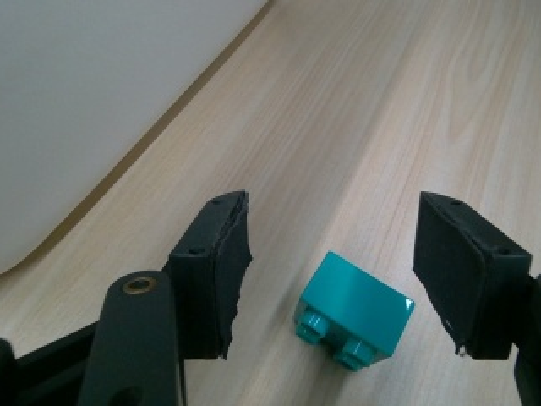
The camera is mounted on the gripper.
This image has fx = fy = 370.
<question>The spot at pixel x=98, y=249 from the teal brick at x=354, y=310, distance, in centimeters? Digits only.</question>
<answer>10.3</answer>
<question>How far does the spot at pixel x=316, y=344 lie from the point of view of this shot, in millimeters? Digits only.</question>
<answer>134</answer>
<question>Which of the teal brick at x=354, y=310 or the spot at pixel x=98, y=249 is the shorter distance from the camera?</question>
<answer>teal brick at x=354, y=310</answer>
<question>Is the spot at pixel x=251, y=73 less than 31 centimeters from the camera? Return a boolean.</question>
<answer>True</answer>
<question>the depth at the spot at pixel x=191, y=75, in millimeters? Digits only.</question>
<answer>178</answer>
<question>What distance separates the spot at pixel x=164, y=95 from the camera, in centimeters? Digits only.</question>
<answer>16.6</answer>
